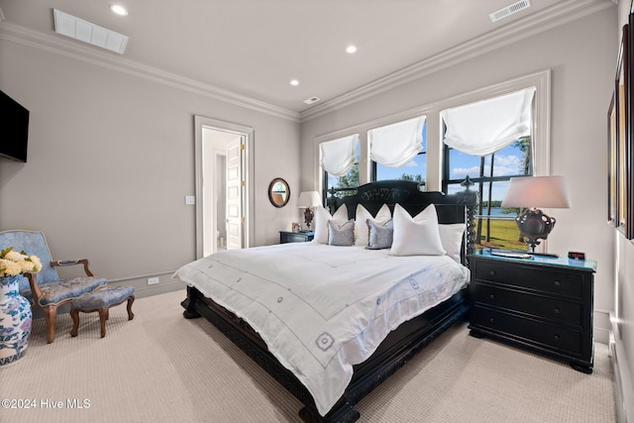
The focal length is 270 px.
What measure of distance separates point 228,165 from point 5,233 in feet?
10.7

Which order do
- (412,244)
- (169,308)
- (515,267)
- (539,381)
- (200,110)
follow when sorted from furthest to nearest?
(200,110) > (169,308) > (412,244) > (515,267) > (539,381)

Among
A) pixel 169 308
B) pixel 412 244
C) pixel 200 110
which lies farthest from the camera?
pixel 200 110

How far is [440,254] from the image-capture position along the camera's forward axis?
2729mm

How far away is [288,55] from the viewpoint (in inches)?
133

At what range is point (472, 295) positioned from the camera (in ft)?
8.36

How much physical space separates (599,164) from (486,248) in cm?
120

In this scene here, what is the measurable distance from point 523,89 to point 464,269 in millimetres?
1978

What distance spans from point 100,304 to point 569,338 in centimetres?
389

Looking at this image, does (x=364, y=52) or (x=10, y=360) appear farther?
(x=364, y=52)

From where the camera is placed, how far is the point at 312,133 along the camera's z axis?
5289mm

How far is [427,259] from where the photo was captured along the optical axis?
2.52m

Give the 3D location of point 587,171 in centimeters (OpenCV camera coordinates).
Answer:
(245, -36, 247)

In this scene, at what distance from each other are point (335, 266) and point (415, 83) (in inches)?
116

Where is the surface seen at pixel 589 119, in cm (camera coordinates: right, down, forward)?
(246, -83, 246)

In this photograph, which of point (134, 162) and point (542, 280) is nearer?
point (542, 280)

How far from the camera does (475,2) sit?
2500 mm

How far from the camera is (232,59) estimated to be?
3.46 metres

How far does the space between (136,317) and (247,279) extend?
1.72 m

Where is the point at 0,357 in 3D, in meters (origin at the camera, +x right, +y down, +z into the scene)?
(-2.34, 1.08, 2.02)

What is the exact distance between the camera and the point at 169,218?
12.8ft

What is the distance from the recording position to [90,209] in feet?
10.8

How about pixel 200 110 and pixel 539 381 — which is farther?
pixel 200 110
